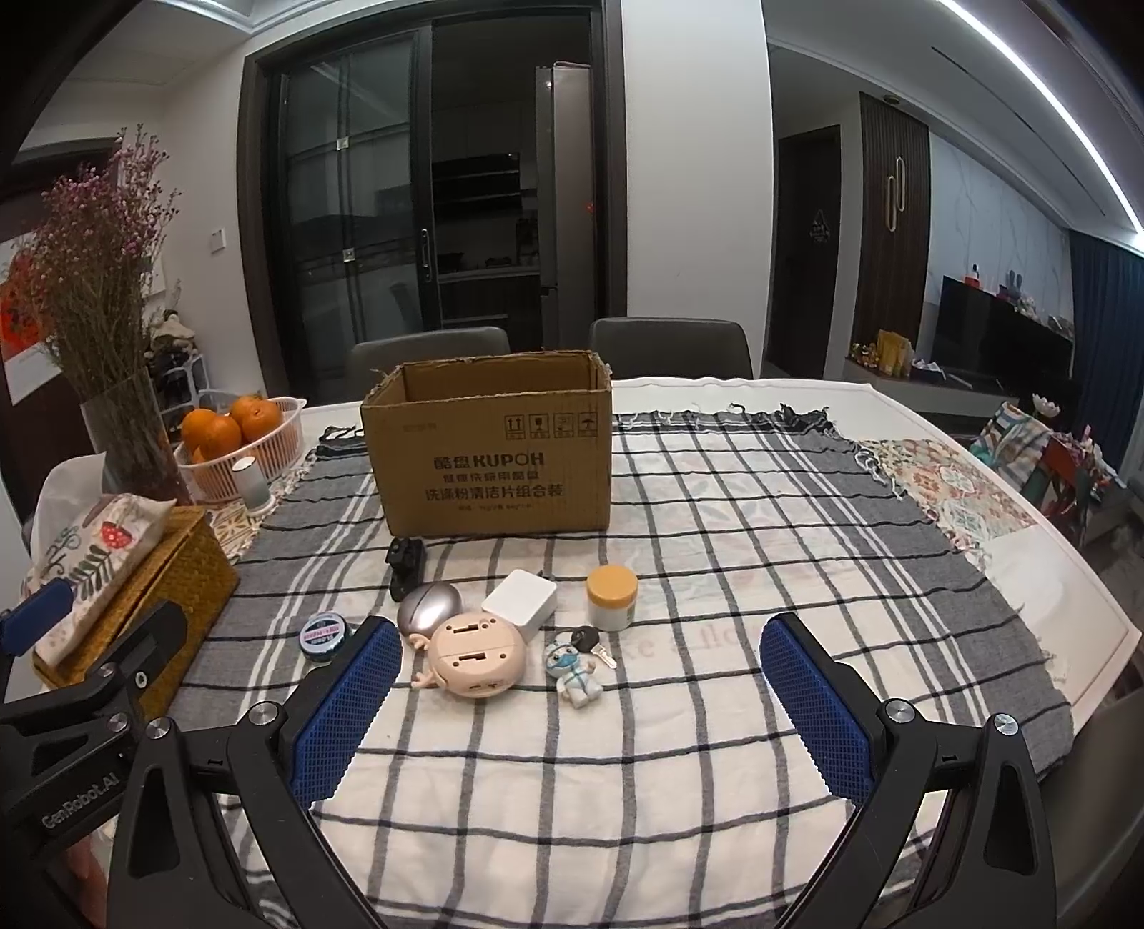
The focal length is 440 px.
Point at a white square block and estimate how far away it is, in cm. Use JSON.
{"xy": [521, 604], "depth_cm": 33.7}
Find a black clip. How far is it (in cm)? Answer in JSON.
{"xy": [405, 564], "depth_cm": 36.7}
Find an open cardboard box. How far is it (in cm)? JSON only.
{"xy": [493, 457], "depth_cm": 39.2}
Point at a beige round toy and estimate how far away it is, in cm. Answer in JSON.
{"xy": [475, 654], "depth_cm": 28.2}
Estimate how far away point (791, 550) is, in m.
0.410
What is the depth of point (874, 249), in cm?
203.6
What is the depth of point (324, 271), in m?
1.423
